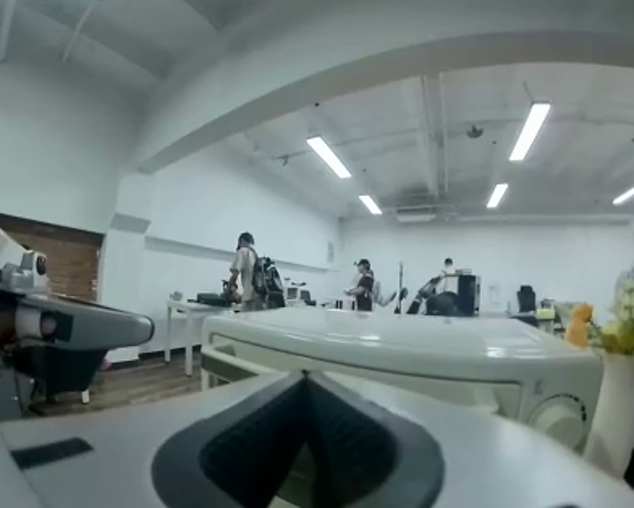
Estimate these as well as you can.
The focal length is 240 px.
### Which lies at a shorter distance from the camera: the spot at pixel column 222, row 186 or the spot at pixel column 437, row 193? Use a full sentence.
Between the spot at pixel column 222, row 186 and the spot at pixel column 437, row 193, the one more in the foreground is the spot at pixel column 222, row 186.

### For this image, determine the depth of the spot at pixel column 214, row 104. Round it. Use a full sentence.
From where the picture was taken, the spot at pixel column 214, row 104 is about 1.5 m away.

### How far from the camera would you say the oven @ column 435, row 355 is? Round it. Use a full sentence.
From where the picture was taken, the oven @ column 435, row 355 is about 0.2 m away.

